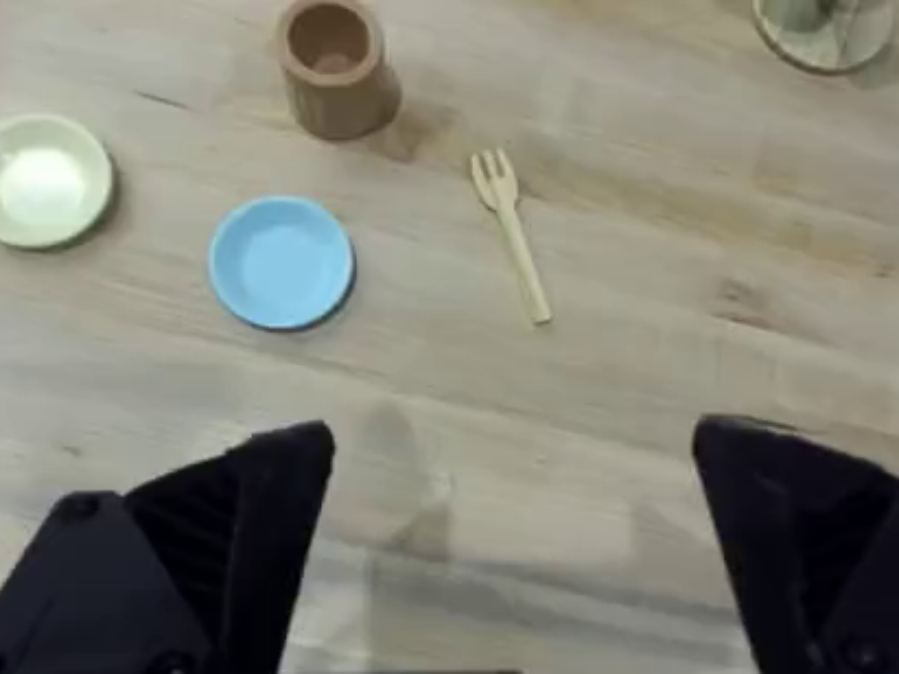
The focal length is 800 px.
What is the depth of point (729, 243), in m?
0.50
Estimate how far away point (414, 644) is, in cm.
42.7
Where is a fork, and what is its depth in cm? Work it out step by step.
Position in the image: (493, 173)
Opposite edges: (486, 152), (543, 322)
Apparent size = sqrt((543 - 486)**2 + (322 - 152)**2) = 179 px
Actual size ~ 11.2 cm
Distance from the camera = focal length * actual size / apparent size = 800 * 11.2 / 179 = 50.1 cm
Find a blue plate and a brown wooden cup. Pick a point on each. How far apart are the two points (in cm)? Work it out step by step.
Blue plate: at (281, 248), depth ~ 45.8 cm
Brown wooden cup: at (344, 86), depth ~ 43.1 cm
Offset in the image plane ~ 9.3 cm
Depth offset = 45.8 - 43.1 = 2.7 cm
Straight-line distance = sqrt(offset in the image plane**2 + depth offset**2) = sqrt(9.3**2 + 2.7**2) = 9.7 cm
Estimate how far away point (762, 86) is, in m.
0.53
